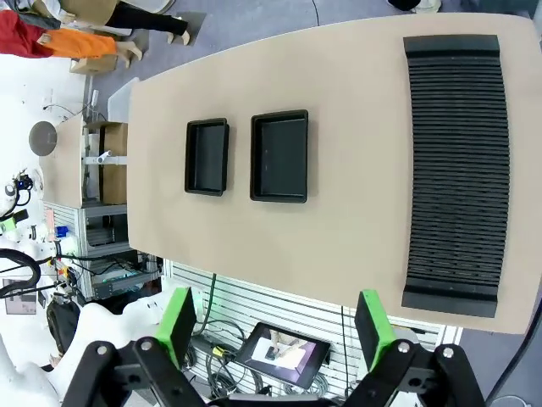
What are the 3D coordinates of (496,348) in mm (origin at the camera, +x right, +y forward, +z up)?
(1116, 1080, -676)

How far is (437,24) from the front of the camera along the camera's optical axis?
17.18 inches

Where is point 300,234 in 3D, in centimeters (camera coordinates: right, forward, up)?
(6.5, 64.6, -4.9)

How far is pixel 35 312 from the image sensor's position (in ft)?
7.304

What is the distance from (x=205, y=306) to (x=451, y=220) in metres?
0.857

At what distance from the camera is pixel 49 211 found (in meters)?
2.009

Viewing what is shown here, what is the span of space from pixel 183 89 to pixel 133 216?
479 mm

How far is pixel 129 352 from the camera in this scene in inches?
3.45

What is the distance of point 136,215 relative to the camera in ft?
3.248

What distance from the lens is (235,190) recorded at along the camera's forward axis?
28.86 inches

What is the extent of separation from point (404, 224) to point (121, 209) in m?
1.887

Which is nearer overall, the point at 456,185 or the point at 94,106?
the point at 456,185

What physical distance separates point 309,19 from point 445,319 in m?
1.614

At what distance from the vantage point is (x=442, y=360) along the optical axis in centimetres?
8.1

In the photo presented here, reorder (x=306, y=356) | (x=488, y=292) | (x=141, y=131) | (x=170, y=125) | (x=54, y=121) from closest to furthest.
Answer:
(x=488, y=292) → (x=306, y=356) → (x=170, y=125) → (x=141, y=131) → (x=54, y=121)

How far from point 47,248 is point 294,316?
65.89 inches

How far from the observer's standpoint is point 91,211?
174.2 centimetres

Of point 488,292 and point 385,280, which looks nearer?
point 488,292

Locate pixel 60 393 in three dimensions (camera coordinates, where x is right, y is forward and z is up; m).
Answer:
(-0.624, 0.626, -0.543)

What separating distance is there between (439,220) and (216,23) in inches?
79.40

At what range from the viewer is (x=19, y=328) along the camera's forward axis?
208.7 centimetres

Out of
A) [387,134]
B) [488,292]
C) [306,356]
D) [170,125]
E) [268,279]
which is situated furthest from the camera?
[170,125]
